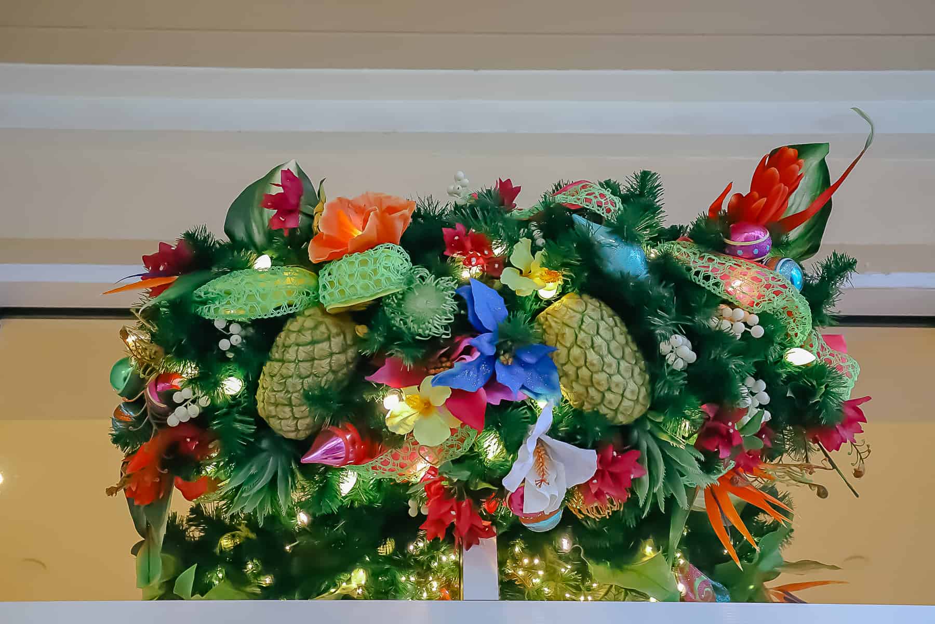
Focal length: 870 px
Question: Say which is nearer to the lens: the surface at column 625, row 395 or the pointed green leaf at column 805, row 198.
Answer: The surface at column 625, row 395.

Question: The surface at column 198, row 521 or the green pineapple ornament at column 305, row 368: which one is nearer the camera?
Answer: The green pineapple ornament at column 305, row 368.

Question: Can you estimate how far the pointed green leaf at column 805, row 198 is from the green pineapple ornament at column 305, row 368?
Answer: About 26.1 inches.

